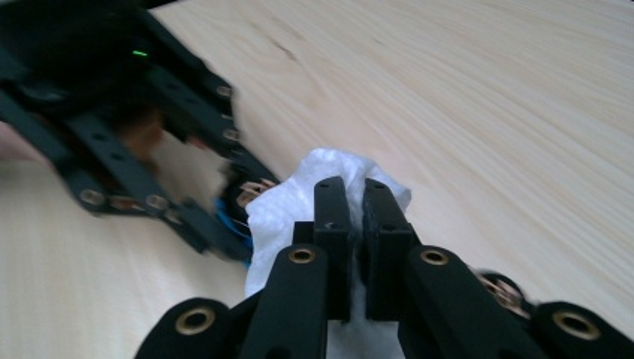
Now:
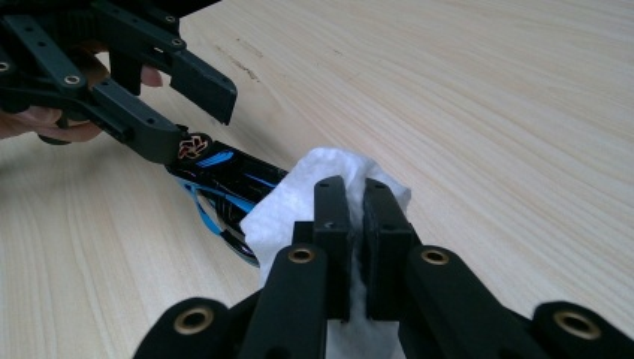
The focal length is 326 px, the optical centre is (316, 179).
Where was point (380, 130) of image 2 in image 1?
[425, 124]
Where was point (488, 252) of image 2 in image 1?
[535, 250]
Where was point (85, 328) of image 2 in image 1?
[131, 293]
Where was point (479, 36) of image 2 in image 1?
[520, 41]
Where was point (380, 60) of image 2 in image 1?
[422, 54]
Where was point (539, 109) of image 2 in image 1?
[581, 118]
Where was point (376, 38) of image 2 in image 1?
[417, 32]
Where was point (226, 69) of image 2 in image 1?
[263, 48]
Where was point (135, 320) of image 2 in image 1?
[182, 290]
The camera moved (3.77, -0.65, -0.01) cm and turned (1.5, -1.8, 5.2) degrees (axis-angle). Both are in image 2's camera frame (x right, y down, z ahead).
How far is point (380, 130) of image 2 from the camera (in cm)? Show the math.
Same point in image 1: (425, 124)
Lens distortion: small
Corrected for the turn = (425, 124) rotated by (-1.5, 1.8, -5.2) degrees = (431, 122)
Parallax in x = 431 - 380 = 51 px
Pixels from centre = 431 - 316 = 115 px
Depth = (focal length * move right - pixels from centre * move ahead) / parallax = (326 * 3.77 - 115 * (-0.01)) / 51 = (1229.02 - (-1.15)) / 51 = 1230.17 / 51 = 24.1 cm
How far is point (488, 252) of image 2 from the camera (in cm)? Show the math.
Same point in image 1: (535, 250)
Lens distortion: small
Corrected for the turn = (535, 250) rotated by (-1.5, 1.8, -5.2) degrees = (558, 239)
Parallax in x = 558 - 488 = 70 px
Pixels from centre = 558 - 316 = 242 px
Depth = (focal length * move right - pixels from centre * move ahead) / parallax = (326 * 3.77 - 242 * (-0.01)) / 70 = (1229.02 - (-2.42)) / 70 = 1231.44 / 70 = 17.6 cm
